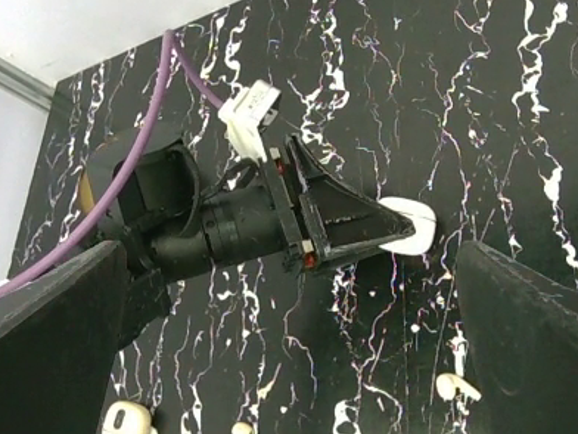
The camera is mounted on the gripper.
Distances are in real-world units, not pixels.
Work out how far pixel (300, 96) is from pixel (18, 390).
About 560 millimetres apart.
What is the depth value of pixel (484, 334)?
It's 129 millimetres away.
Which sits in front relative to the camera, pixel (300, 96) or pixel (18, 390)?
Closer: pixel (18, 390)
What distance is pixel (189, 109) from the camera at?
Approximately 725 millimetres.
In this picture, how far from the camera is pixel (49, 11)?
Approximately 784 millimetres.
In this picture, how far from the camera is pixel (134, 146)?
Around 384 millimetres.
